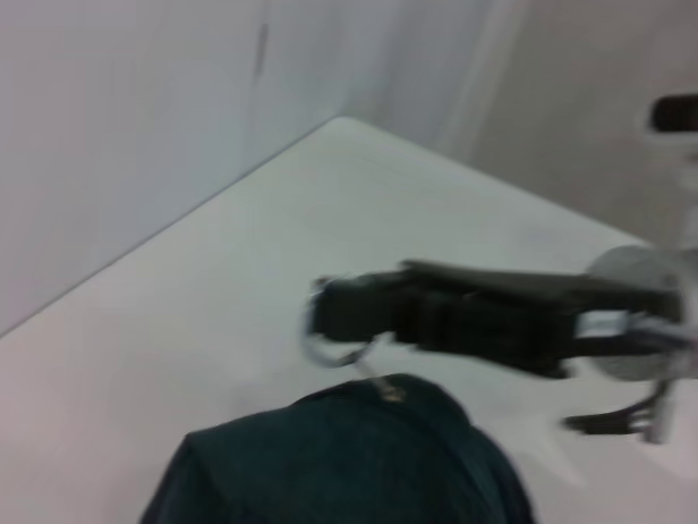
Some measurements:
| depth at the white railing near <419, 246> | not in frame |
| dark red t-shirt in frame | no |
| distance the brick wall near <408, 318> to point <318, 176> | not in view |
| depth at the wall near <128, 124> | 46.5 centimeters |
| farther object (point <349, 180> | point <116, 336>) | point <349, 180> |
